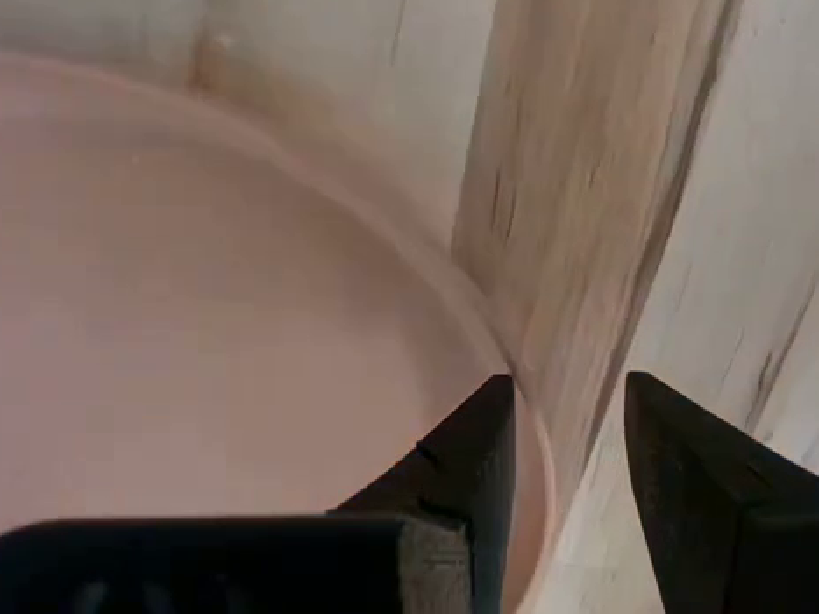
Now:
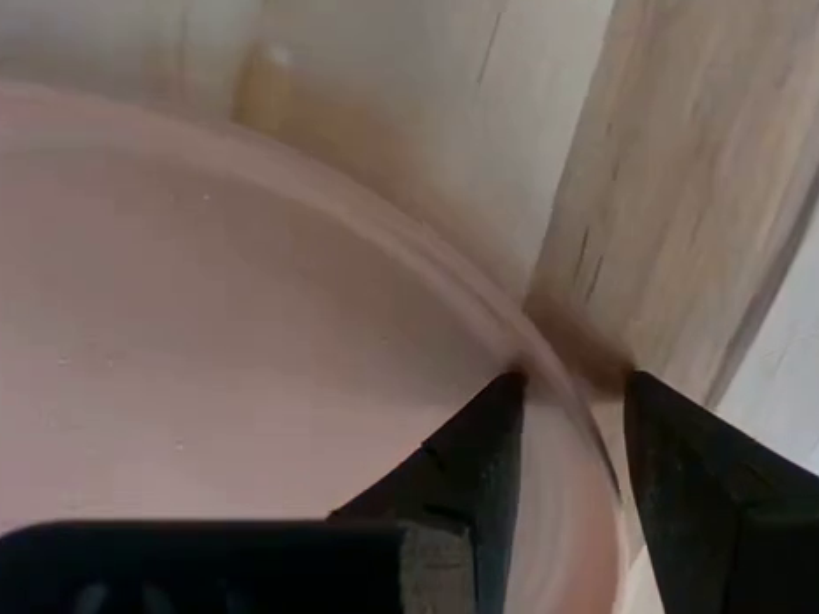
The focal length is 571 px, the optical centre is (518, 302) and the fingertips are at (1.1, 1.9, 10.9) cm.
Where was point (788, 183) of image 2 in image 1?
[667, 130]
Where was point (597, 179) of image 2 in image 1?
[503, 130]
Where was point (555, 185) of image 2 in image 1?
[467, 136]
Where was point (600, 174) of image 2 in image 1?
[506, 126]
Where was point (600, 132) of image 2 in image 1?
[501, 89]
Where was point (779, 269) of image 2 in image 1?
[670, 206]
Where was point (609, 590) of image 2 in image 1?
[539, 525]
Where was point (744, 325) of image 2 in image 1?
[646, 258]
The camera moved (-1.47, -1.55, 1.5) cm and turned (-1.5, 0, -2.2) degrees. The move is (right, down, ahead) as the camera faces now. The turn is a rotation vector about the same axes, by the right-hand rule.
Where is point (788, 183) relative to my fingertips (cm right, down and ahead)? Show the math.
In image 1: (667, 130)
Lens distortion: small
Corrected for the turn = (667, 130) rotated by (1.5, 0, 2.2) degrees = (675, 119)
Parallax in x = 675 - 788 = -113 px
Pixels from centre = 675 - 518 = 157 px
Depth = (focal length * move right - pixels from centre * move ahead) / parallax = (571 * (-1.47) - 157 * 1.5) / (-113) = (-839.37 - 235.5) / (-113) = -1074.87 / (-113) = 9.5 cm
Right of the camera = (x - centre x) * depth / focal length = (788 - 518) * 9.5 / 571 = 4.5 cm
Down from the camera = (y - centre y) * depth / focal length = (183 - 302) * 9.5 / 571 = -2.0 cm
Offset = (right, down, depth) - fingertips = (4.5, -2.0, 9.5) - (1.1, 1.9, 10.9) = (3.4, -3.9, -1.4) cm
Between the fingers? no
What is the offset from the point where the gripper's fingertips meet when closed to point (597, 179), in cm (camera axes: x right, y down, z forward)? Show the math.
In image 1: (503, 130)
Lens distortion: small
Corrected for the turn = (503, 130) rotated by (1.5, 0, 2.2) degrees = (510, 113)
Parallax in x = 510 - 597 = -87 px
Pixels from centre = 510 - 518 = -8 px
Depth = (focal length * move right - pixels from centre * move ahead) / parallax = (571 * (-1.47) - (-8) * 1.5) / (-87) = (-839.37 - (-12)) / (-87) = -827.37 / (-87) = 9.5 cm
Right of the camera = (x - centre x) * depth / focal length = (597 - 518) * 9.5 / 571 = 1.3 cm
Down from the camera = (y - centre y) * depth / focal length = (179 - 302) * 9.5 / 571 = -2.0 cm
Offset = (right, down, depth) - fingertips = (1.3, -2.0, 9.5) - (1.1, 1.9, 10.9) = (0.2, -3.9, -1.4) cm
Between the fingers? no
